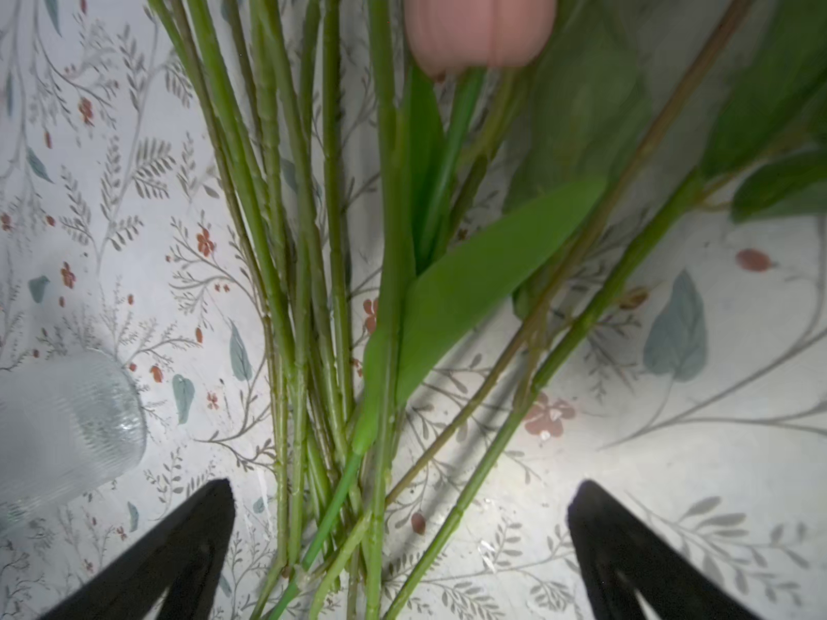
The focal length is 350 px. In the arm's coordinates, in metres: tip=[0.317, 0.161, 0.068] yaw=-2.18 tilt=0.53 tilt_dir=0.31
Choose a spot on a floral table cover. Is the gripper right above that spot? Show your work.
Floral table cover: pixel (732, 401)
Going straight down, the gripper lands at: (455, 411)
Gap right in the image ≈ 0.088 m
Gap up in the image ≈ 0.020 m
Image right, in the arm's axes = (cos(yaw), sin(yaw)) = (cos(-2.18), sin(-2.18)) = (-0.572, -0.820)
Image up, in the arm's axes = (-sin(yaw), cos(yaw)) = (0.820, -0.572)
Move = gap right × image right + gap up × image up = 0.088 × (-0.572, -0.820) + 0.020 × (0.820, -0.572) = (-0.034, -0.084) m
Target = tip + move = (0.317, 0.161) + (-0.034, -0.084) = (0.283, 0.077) m
Length of the move = √((-0.034)² + (-0.084)²) = 0.091 m
Lined up (within 0.02 m)? 0.091 ≥ 0.02, so no
